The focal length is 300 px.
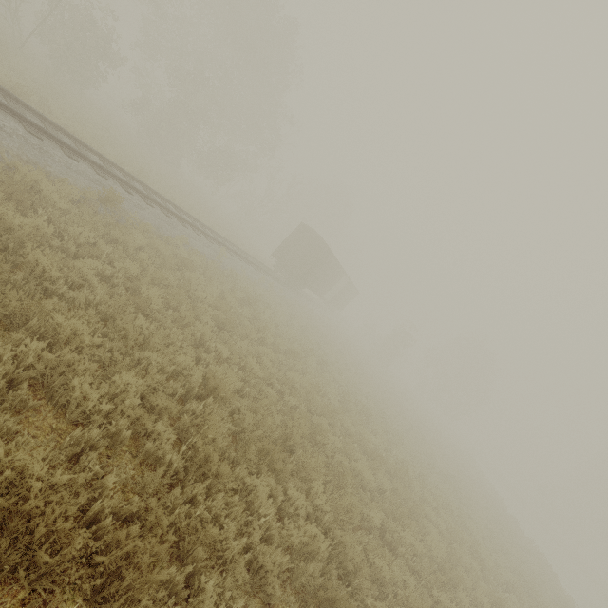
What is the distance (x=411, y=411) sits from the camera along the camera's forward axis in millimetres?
27891

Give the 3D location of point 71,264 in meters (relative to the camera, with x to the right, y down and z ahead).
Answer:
(-4.33, -0.74, 5.67)

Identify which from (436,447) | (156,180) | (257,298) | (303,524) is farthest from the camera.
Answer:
(436,447)

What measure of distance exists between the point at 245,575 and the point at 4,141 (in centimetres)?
1004

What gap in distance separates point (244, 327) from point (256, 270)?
1002cm

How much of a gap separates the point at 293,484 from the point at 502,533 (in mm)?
18647

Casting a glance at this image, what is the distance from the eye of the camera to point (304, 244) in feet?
80.9

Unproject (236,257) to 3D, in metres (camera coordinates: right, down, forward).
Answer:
(-4.01, -2.72, 17.97)

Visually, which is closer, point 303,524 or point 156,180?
point 303,524

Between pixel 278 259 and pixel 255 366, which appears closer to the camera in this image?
pixel 255 366

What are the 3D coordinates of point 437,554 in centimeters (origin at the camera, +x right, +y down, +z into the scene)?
(332, 623, 757)

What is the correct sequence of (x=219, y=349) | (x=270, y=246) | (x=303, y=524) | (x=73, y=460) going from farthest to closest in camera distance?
1. (x=270, y=246)
2. (x=219, y=349)
3. (x=303, y=524)
4. (x=73, y=460)

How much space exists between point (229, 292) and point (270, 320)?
295 centimetres

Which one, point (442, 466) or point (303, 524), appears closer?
point (303, 524)

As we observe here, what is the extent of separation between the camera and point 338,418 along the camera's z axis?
1054 cm

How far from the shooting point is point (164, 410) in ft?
15.4

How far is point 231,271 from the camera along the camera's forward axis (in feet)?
47.8

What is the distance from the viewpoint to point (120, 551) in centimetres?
271

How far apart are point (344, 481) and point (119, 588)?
17.9 feet

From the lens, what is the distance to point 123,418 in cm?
421

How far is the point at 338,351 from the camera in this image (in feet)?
73.5
